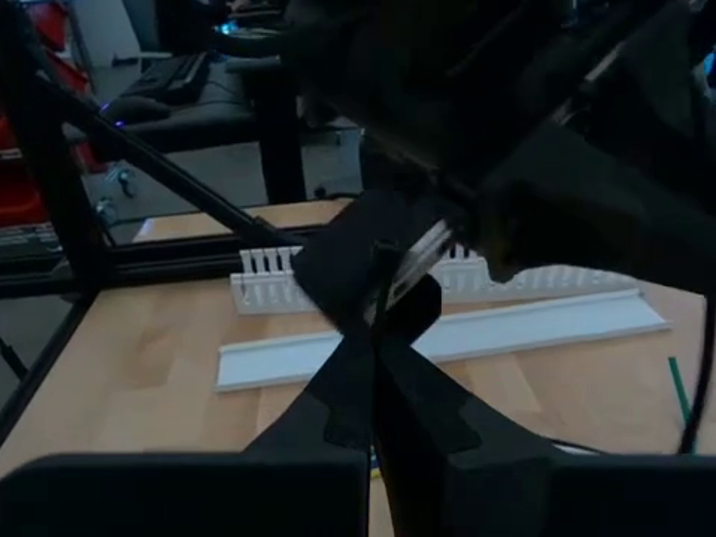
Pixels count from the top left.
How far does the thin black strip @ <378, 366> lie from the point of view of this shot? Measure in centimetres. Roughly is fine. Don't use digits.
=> Nine centimetres
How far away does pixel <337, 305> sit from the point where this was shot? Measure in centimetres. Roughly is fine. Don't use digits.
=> Fourteen centimetres
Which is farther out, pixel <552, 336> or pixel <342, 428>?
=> Pixel <552, 336>
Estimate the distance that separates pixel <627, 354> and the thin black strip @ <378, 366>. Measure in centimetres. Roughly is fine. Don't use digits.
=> Forty centimetres
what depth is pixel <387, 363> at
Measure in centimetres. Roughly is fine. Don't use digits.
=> Nine centimetres
